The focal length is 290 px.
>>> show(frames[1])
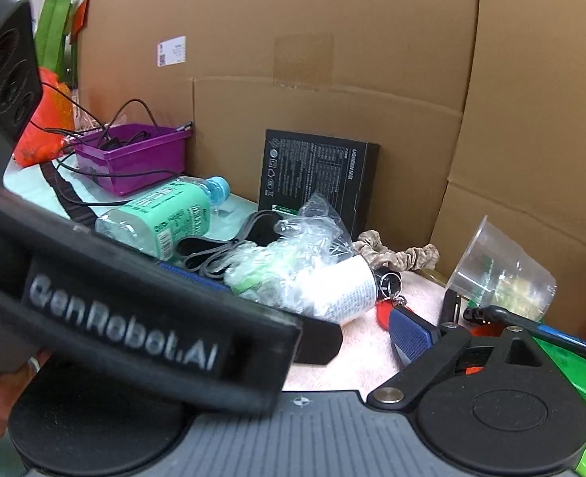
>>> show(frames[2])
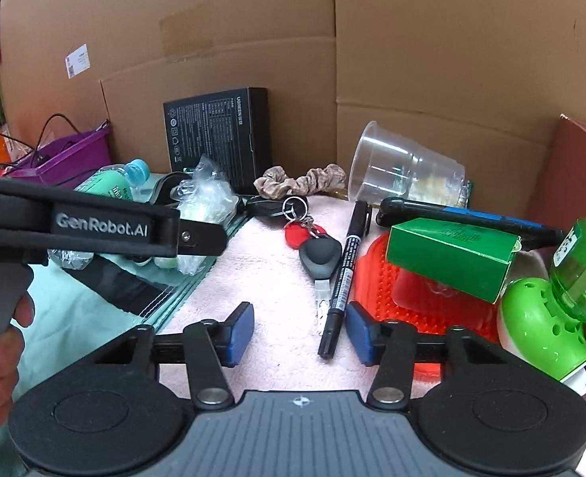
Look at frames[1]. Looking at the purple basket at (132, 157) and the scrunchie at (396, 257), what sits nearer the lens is the scrunchie.
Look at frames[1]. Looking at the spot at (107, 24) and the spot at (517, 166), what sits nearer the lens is the spot at (517, 166).
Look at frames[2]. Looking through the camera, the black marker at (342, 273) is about 7.2 inches away.
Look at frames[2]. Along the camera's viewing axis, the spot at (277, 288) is 7.7 inches out.
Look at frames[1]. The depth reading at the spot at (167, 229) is 9.1 inches.
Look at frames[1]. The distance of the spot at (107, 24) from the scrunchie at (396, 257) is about 29.5 inches.
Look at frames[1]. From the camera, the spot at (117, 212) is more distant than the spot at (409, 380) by 6.0 inches.
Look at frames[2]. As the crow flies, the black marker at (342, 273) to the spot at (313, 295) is 0.9 inches.
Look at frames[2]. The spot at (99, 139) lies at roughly 14.6 inches from the camera.
